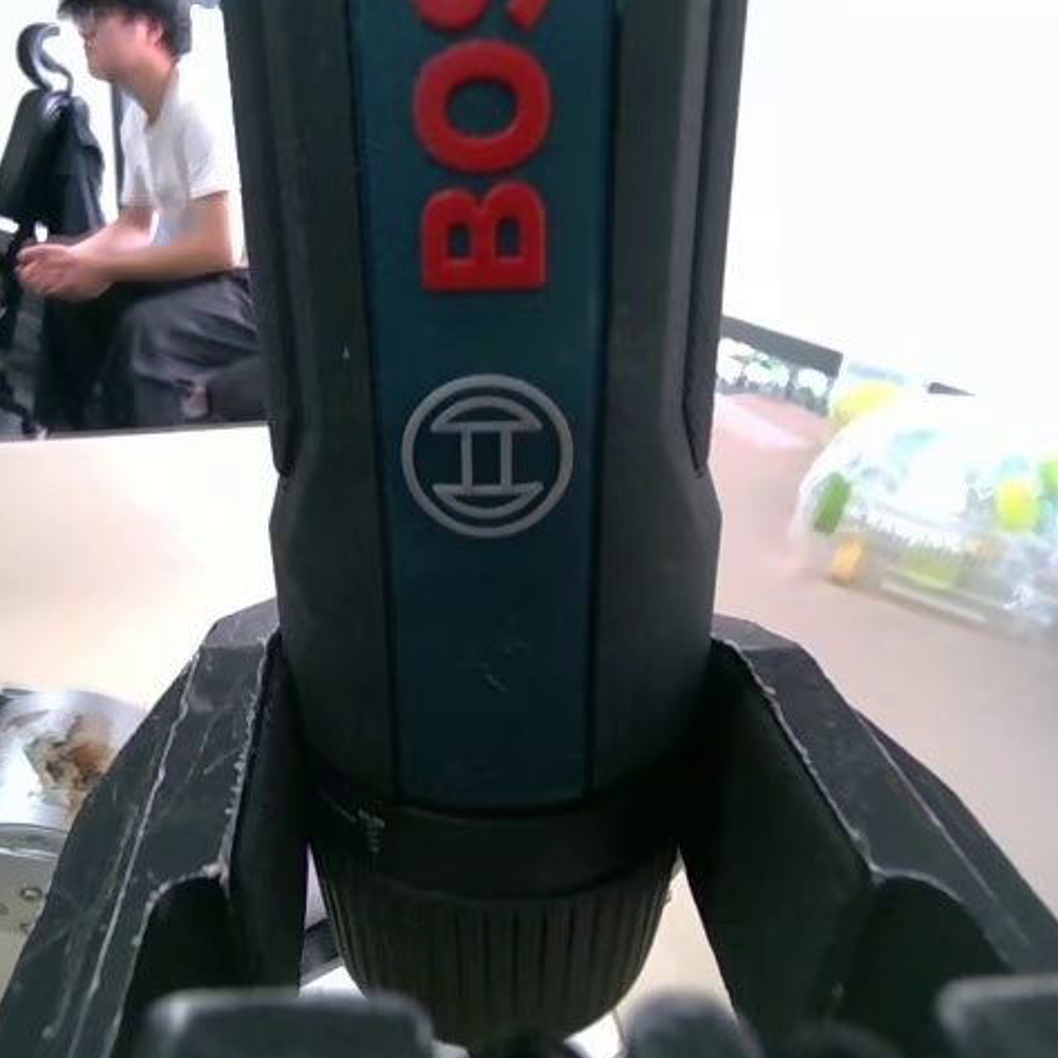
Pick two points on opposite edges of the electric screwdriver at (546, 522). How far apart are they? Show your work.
Real span ≈ 3.4 cm
Opposite edges: (274, 522), (719, 522)
Apparent span = 719 − 274 = 445 px
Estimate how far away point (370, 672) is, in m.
0.068
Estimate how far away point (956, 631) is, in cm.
48.9
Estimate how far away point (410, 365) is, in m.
0.060
